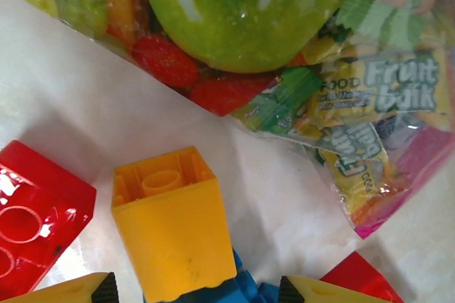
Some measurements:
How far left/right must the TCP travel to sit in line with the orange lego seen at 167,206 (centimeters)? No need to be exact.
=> left: 1 centimeter
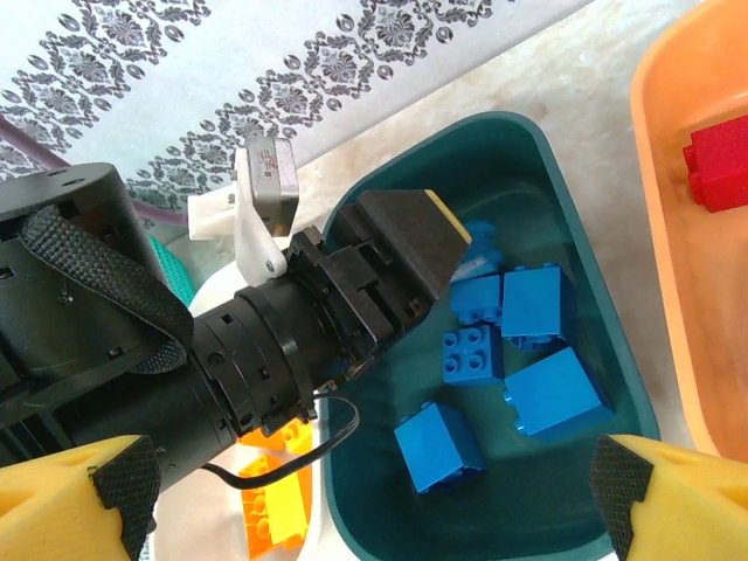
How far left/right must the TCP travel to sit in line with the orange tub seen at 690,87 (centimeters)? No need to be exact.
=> right: 17 centimeters
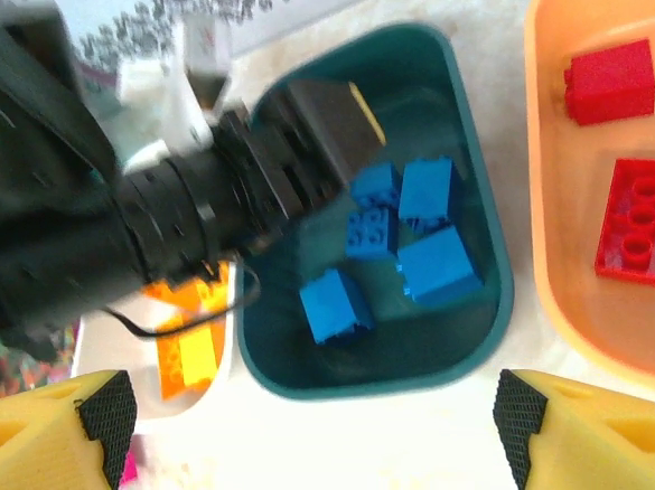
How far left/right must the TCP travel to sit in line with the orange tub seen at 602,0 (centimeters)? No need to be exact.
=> right: 18 centimeters
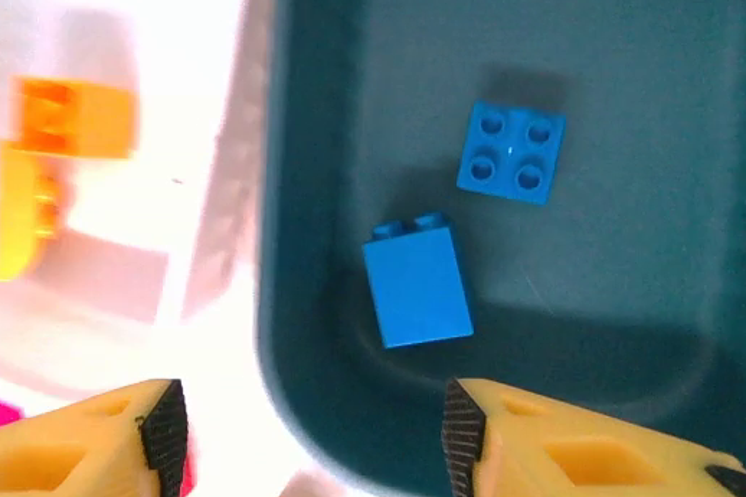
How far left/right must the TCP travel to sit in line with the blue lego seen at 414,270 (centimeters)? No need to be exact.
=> right: 4 centimeters
